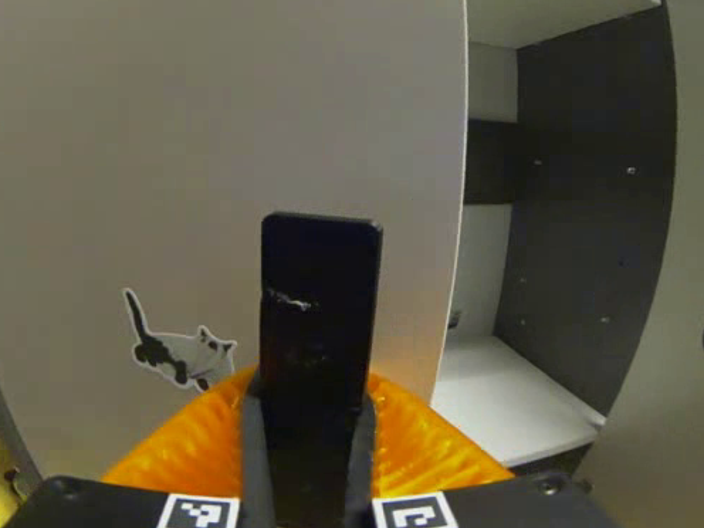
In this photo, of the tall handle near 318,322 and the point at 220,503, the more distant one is the tall handle near 318,322.
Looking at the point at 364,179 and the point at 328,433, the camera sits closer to the point at 328,433.
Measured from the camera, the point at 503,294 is 59.7 centimeters away.
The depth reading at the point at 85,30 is 13.6 centimeters.
